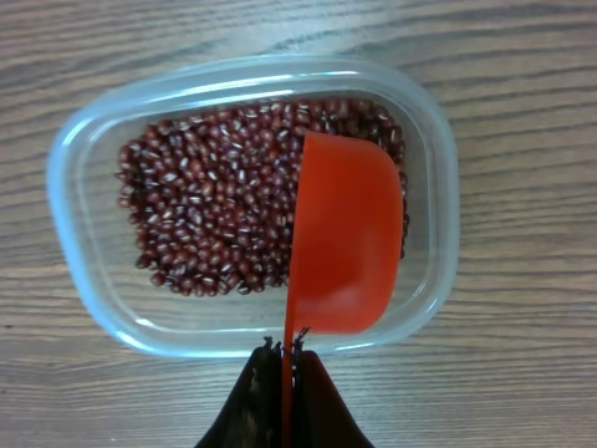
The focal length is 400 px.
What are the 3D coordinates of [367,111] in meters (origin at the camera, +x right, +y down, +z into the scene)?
(0.030, -0.049, 0.177)

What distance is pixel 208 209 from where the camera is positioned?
0.648 ft

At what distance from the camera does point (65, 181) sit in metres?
0.156

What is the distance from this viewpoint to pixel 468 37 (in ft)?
0.644

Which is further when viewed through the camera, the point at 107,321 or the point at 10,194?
the point at 10,194

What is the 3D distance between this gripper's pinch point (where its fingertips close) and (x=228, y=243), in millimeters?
115

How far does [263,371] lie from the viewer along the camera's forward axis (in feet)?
0.258

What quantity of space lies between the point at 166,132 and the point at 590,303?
0.831 feet

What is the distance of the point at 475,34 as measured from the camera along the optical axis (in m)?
0.196

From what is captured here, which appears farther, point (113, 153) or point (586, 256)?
point (586, 256)

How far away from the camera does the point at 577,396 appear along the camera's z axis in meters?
0.257

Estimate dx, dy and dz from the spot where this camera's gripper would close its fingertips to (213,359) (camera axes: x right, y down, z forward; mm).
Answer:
(-55, 55, 172)

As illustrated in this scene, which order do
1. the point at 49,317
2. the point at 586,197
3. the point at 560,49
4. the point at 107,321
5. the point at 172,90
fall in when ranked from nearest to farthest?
the point at 172,90 → the point at 107,321 → the point at 560,49 → the point at 586,197 → the point at 49,317

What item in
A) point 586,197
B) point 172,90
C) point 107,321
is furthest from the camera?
point 586,197

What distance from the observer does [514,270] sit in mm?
233

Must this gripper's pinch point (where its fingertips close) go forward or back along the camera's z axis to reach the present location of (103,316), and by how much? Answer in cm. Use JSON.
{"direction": "forward", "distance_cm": 7.9}

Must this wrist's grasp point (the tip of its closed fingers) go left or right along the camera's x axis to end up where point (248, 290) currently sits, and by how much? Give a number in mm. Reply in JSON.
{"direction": "left", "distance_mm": 25}

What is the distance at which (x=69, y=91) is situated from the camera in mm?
217

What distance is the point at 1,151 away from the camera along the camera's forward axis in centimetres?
23.1

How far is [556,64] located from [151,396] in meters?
0.315

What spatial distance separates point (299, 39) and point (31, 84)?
148 millimetres

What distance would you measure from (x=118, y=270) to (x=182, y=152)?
10.4cm

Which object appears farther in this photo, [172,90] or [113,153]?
[113,153]

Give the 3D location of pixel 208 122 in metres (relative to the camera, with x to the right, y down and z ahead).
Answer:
(-0.041, -0.047, 0.185)

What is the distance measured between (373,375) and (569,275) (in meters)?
0.130

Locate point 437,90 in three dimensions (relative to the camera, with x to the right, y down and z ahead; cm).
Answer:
(7.0, -6.8, 20.5)

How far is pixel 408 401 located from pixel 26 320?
10.25 inches
